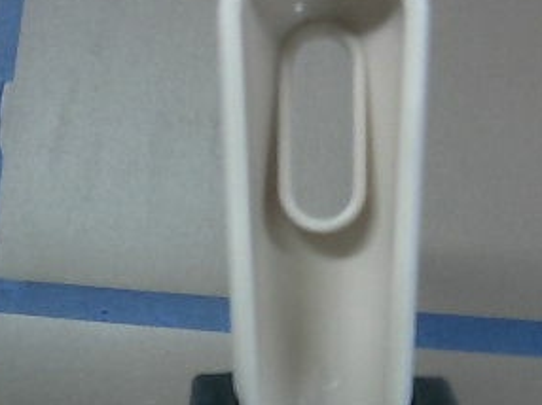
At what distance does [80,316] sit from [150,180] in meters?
0.045

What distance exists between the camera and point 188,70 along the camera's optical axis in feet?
0.883

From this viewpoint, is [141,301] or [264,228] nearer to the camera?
[264,228]

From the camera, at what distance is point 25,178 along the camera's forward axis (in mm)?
267

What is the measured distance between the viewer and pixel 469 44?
0.261 meters

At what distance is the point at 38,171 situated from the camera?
26.7cm

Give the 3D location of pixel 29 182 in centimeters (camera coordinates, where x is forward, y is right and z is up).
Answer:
(26.6, -7.4, 0.6)

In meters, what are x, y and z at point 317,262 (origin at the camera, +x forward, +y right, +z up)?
(0.164, 0.009, -0.011)

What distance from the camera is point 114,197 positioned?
0.861 feet

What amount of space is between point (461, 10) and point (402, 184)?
134 millimetres

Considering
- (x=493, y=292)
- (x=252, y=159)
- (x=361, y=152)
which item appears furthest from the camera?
(x=493, y=292)

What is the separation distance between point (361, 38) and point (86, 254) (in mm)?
127

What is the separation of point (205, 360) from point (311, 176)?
0.061 meters

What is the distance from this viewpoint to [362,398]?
0.158 m

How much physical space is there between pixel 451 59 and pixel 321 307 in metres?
0.123

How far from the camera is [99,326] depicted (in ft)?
0.836

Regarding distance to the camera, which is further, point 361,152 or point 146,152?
point 146,152

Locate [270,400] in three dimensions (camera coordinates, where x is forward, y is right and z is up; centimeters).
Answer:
(15.8, 0.0, -3.6)

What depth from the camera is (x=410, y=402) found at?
14.5cm

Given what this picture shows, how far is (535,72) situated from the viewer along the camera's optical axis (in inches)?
10.12

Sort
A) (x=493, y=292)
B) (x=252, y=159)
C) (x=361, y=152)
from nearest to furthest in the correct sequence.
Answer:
(x=252, y=159) → (x=361, y=152) → (x=493, y=292)
